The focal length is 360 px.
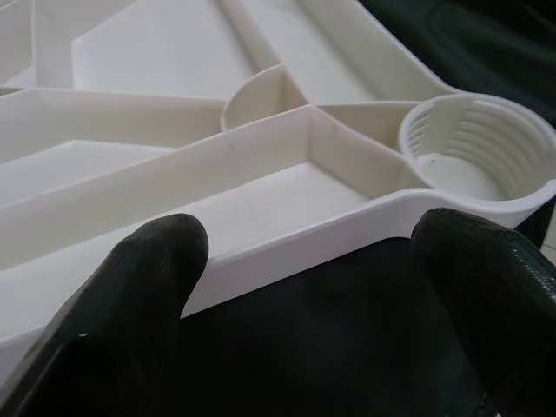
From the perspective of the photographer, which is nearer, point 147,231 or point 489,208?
point 147,231

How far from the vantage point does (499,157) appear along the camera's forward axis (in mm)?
133

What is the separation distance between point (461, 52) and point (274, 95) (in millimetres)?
100

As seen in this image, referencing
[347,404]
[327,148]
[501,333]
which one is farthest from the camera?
[327,148]

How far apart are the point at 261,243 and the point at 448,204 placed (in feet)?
0.20

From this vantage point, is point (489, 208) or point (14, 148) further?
point (14, 148)

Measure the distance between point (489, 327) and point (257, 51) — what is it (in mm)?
158

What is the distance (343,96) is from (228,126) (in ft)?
0.17

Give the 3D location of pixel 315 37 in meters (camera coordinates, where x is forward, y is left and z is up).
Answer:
(0.183, -0.018, 0.088)

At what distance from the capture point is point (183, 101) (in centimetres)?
15.3

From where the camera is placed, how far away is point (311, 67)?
0.17 meters

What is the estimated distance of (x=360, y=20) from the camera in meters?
0.17

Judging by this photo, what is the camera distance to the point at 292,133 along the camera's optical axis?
14.2cm

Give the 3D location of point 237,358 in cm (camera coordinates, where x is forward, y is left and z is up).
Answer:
(11.4, 1.4, -4.9)

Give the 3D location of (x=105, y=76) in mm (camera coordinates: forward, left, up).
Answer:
(182, 90, 68)

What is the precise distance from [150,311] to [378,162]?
9.4 centimetres

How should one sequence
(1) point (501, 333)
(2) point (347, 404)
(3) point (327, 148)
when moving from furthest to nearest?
(3) point (327, 148) → (2) point (347, 404) → (1) point (501, 333)

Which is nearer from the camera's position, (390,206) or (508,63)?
(390,206)

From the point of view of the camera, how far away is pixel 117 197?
134 mm

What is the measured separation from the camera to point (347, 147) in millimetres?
136

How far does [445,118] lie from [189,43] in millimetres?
136

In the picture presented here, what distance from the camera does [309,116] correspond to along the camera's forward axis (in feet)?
0.46

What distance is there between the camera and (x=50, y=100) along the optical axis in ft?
0.50
